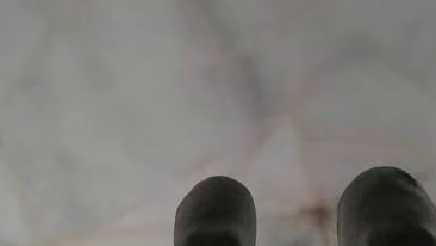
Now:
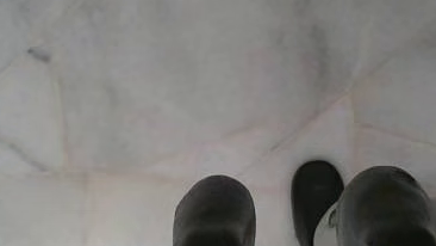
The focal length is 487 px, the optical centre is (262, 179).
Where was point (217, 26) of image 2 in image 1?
[152, 77]
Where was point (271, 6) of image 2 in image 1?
[198, 48]
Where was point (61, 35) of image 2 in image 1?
[4, 116]
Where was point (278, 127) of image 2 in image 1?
[229, 158]
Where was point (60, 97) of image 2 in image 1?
[14, 175]
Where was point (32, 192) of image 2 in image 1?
out of view
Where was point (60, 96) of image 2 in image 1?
[14, 174]
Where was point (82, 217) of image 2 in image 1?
out of view
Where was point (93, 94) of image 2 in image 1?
[46, 166]
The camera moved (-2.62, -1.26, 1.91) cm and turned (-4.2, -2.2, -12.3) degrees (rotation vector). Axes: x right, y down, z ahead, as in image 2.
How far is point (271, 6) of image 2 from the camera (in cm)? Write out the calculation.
Same point in image 1: (198, 48)
Lens distortion: small
Without the rotation = (198, 48) rotated by (4.2, 2.2, 12.3) degrees = (249, 1)
Parallax in x = 249 − 271 = -22 px
Pixels from centre = 249 − 262 = -13 px
Depth = (focal length × move right − pixels from centre × move ahead) ÷ parallax = (487 × (-2.62) − (-13) × 1.91) ÷ (-22) = (-1275.94 − (-24.83)) ÷ (-22) = -1251.11 ÷ (-22) = 56.9 cm
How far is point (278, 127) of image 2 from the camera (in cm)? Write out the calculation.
Same point in image 1: (229, 158)
Lens distortion: small
Without the rotation = (229, 158) rotated by (4.2, 2.2, 12.3) degrees = (257, 118)
Parallax in x = 257 − 278 = -21 px
Pixels from centre = 257 − 262 = -5 px
Depth = (focal length × move right − pixels from centre × move ahead) ÷ parallax = (487 × (-2.62) − (-5) × 1.91) ÷ (-21) = (-1275.94 − (-9.55)) ÷ (-21) = -1266.39 ÷ (-21) = 60.3 cm
